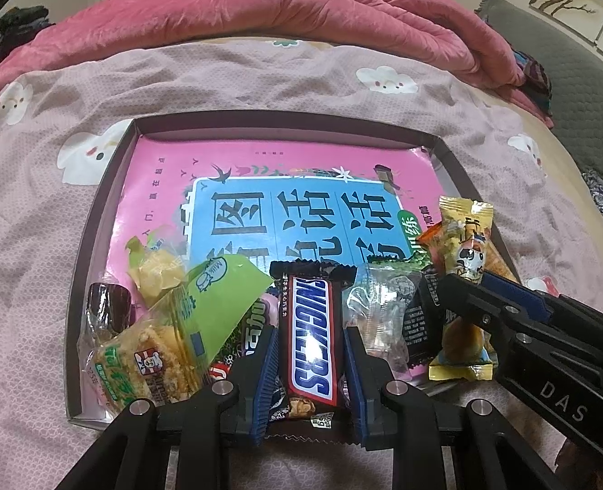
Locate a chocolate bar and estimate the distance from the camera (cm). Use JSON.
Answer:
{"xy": [311, 338], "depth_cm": 10.9}

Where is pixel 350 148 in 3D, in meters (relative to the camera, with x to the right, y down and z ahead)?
(0.046, -0.093, 0.256)

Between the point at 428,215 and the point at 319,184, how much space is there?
0.100 metres

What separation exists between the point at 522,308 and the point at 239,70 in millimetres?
349

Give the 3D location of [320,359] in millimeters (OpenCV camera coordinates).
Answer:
(7, 45, 105)

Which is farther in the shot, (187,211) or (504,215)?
(504,215)

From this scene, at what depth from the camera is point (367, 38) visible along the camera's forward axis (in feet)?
1.658

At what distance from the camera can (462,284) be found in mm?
126

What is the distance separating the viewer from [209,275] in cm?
12.5

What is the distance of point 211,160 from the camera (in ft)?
0.706

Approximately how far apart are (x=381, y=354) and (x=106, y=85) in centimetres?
36.7

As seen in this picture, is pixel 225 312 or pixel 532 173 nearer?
pixel 225 312

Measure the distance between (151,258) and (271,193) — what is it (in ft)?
0.342

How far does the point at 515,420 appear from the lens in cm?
13.5

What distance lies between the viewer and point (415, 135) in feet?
0.846

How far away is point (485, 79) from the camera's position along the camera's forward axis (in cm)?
72.4

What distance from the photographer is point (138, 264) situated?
0.445 feet

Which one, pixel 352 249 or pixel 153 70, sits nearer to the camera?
pixel 352 249

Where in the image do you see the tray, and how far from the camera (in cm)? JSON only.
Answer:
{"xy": [75, 315], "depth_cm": 10.9}
